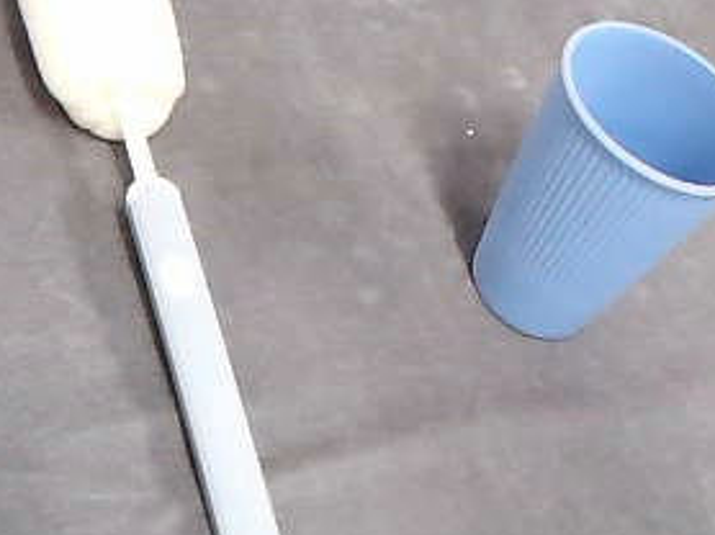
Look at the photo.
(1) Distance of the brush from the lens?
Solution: About 40cm.
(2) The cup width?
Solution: About 7cm.
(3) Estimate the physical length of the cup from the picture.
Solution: About 12cm.
